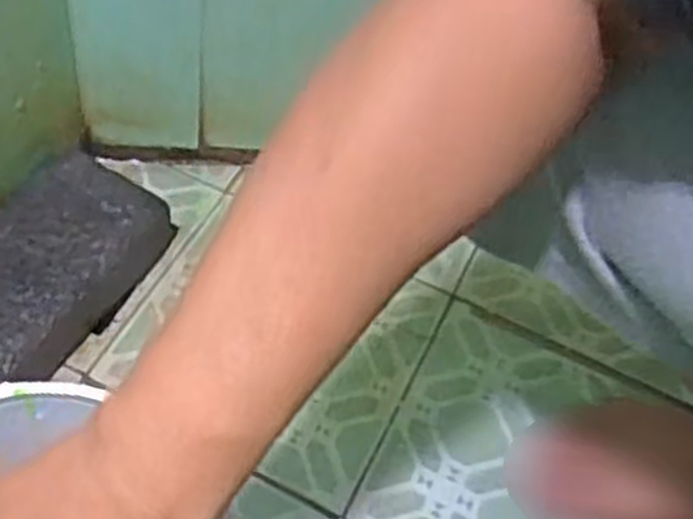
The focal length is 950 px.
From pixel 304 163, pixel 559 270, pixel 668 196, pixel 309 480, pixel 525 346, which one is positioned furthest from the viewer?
pixel 525 346

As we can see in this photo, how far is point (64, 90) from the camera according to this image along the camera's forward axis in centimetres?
70.0

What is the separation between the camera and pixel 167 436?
33.0 cm

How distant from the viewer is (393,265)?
323 millimetres

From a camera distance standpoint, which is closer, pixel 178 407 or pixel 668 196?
pixel 178 407

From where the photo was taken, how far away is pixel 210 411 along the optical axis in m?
0.326

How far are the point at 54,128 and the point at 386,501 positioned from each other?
0.364 metres

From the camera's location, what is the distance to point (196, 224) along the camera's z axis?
76.8cm

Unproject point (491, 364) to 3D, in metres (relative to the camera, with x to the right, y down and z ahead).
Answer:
(0.106, 0.077, 0.730)

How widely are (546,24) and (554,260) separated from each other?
0.178 m

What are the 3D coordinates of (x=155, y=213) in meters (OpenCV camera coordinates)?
(-0.144, -0.035, 0.705)

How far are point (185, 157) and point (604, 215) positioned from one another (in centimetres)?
48.3

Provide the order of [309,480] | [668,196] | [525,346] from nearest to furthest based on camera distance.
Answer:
[668,196]
[309,480]
[525,346]

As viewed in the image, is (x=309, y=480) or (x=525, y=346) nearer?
(x=309, y=480)

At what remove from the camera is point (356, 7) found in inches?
26.50

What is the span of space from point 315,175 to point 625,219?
0.136m

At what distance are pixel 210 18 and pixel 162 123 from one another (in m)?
0.121

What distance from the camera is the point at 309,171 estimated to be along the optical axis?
1.021 ft

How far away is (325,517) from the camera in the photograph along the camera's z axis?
2.095ft

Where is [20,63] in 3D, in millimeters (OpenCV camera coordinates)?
(-232, -139, 646)

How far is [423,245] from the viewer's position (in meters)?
0.322

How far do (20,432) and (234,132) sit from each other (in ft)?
1.211

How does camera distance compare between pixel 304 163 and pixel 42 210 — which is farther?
pixel 42 210
